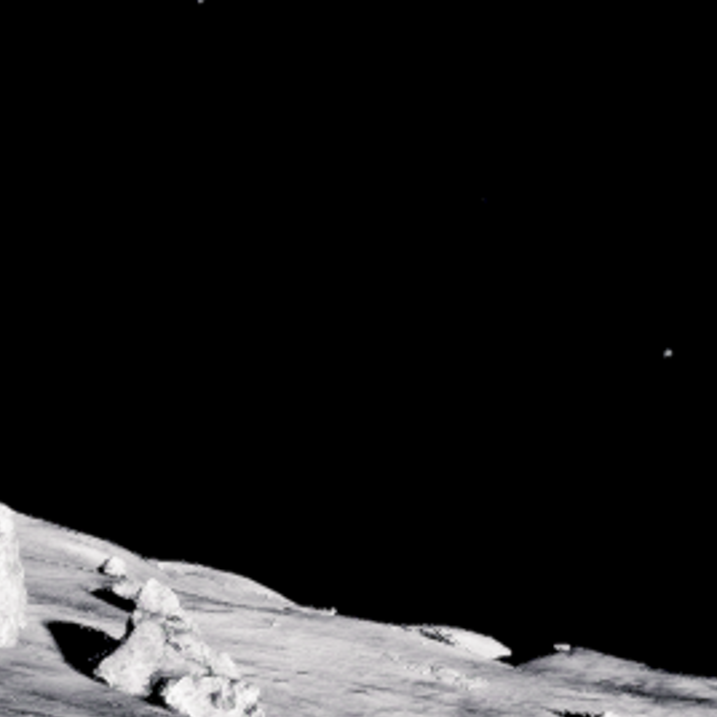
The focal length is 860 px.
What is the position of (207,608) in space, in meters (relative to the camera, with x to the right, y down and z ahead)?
(-8.95, 14.99, 47.82)

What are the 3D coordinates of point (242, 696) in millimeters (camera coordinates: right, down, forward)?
(-3463, 10172, 23863)

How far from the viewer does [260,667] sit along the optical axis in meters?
36.5

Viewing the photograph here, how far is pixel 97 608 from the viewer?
39672 millimetres

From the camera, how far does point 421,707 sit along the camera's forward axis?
37630mm

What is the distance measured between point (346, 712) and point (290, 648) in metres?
10.5

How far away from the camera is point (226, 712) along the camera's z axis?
23572 millimetres

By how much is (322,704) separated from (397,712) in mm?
3871

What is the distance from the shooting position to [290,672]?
37080 millimetres

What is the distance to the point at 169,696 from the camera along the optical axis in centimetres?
2359

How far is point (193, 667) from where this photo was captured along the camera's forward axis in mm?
24813

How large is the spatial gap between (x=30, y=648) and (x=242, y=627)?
19549 millimetres

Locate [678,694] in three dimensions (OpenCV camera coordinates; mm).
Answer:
(25177, 27519, 69027)

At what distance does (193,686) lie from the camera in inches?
943

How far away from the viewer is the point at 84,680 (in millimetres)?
24683
